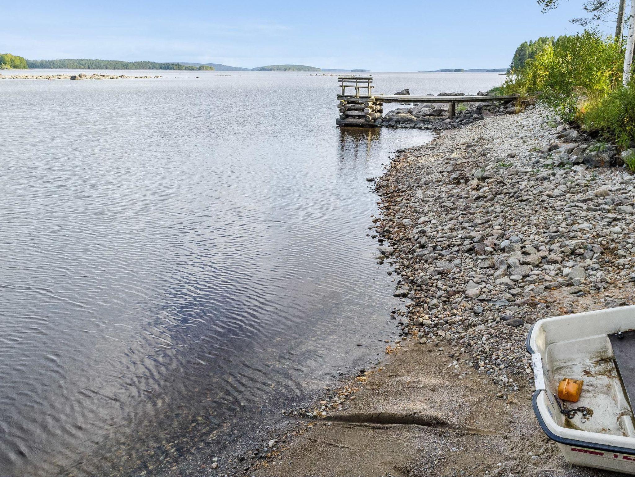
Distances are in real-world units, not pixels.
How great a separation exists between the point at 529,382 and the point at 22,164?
75.5 ft

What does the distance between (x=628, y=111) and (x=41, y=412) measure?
1514 cm

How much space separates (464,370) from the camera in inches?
267

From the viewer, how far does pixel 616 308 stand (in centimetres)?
605

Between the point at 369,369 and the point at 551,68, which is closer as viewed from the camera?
the point at 369,369

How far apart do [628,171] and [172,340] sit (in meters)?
11.3

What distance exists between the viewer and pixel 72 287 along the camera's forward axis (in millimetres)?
10227

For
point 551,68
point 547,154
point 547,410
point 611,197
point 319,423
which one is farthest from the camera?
point 551,68

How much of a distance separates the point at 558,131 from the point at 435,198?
6034 millimetres

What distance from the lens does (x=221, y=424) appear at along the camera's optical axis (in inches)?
245

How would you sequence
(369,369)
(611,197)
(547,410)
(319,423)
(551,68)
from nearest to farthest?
(547,410), (319,423), (369,369), (611,197), (551,68)

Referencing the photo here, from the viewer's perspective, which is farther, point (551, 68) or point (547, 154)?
point (551, 68)

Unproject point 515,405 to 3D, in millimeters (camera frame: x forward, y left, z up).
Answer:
(5832, -2381, -2008)

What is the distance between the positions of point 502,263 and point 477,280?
683mm

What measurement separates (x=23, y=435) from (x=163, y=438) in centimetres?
188

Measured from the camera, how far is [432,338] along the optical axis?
7.86 meters

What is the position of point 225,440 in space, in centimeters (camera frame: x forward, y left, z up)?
(593, 113, -246)

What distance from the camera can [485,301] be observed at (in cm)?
832

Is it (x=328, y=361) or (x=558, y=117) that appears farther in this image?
(x=558, y=117)

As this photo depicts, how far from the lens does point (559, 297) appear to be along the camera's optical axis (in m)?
7.79

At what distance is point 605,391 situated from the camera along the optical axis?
17.9ft

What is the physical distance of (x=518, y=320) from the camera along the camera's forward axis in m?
7.39

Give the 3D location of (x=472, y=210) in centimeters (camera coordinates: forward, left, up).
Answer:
(1270, -405, 73)
